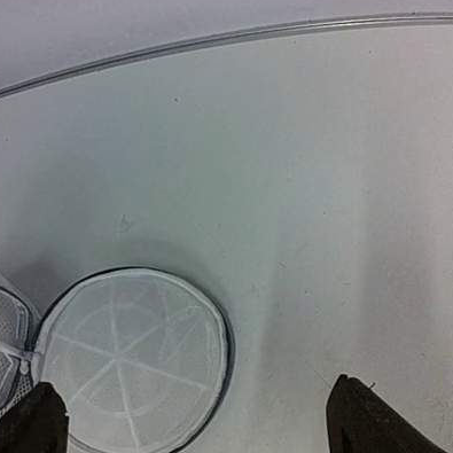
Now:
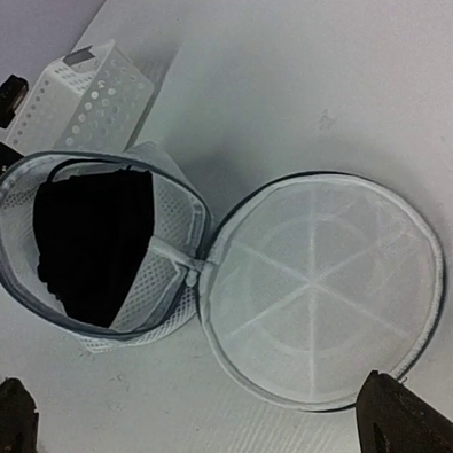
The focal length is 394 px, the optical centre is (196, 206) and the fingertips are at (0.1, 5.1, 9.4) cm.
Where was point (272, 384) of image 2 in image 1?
[104, 444]
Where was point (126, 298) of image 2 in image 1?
out of view
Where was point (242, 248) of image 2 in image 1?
[60, 337]
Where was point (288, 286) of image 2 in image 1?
[99, 363]
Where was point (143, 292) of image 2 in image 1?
out of view
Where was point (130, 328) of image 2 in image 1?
out of view
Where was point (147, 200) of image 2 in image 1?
out of view
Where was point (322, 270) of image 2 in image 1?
[124, 346]
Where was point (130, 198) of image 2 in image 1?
out of view
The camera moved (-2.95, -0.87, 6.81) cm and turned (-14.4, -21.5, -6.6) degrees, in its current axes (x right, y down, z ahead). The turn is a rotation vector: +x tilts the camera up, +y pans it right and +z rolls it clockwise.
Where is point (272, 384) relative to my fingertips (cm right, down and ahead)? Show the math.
Match in image 1: (104, 444)
Lens distortion: too large to triangulate
Estimated depth ≈ 23.6 cm
Right of the camera ≈ 4.9 cm
Down from the camera ≈ 11.6 cm
Offset = (right, down, depth) − fingertips = (4.9, 11.6, 23.6) − (0.1, 5.1, 9.4) = (4.8, 6.5, 14.2) cm
Would closing now pinch that exact spot? no
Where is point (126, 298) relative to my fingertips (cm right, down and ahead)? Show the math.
Match in image 1: out of view, so can't triangulate
Estimated depth ≈ 24.4 cm
Right of the camera ≈ -4.4 cm
Down from the camera ≈ 5.9 cm
Offset = (right, down, depth) − fingertips = (-4.4, 5.9, 24.4) − (0.1, 5.1, 9.4) = (-4.5, 0.8, 15.0) cm
Would closing now pinch that exact spot? no
